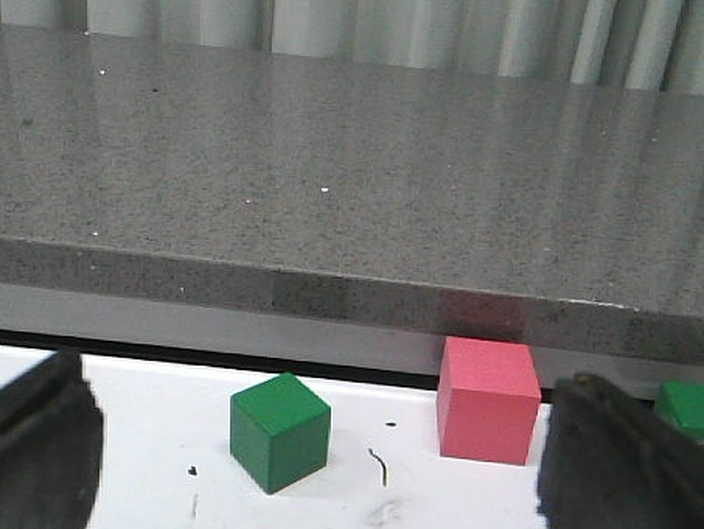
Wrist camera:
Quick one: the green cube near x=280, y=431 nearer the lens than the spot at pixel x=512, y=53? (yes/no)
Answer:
Yes.
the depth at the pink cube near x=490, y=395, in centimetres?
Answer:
50.9 cm.
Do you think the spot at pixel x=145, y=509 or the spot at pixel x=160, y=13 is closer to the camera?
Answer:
The spot at pixel x=145, y=509.
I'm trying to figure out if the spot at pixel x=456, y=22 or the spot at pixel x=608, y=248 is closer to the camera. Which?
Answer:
The spot at pixel x=608, y=248.
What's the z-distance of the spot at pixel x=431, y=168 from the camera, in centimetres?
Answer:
75.2 cm.
